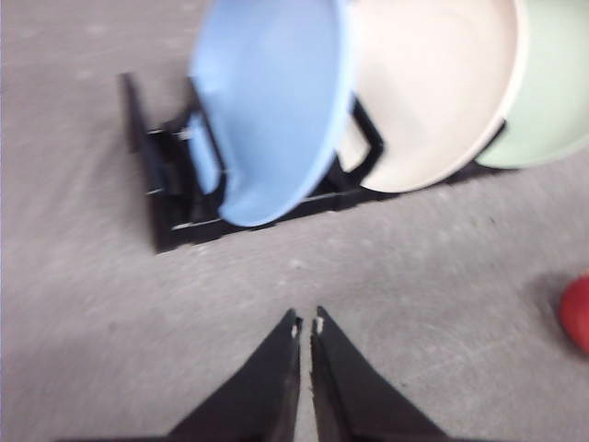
The offset in depth of the surface at column 487, row 294 relative to the surface at column 352, row 401 is 304 mm.
The offset in depth of the surface at column 370, row 221 relative to the surface at column 270, row 156 is 75 mm.
The offset in depth of the surface at column 510, row 307 relative to the surface at column 490, row 427 is 64 mm.
Measured from the camera, the surface at column 274, row 38 is 320 mm away.
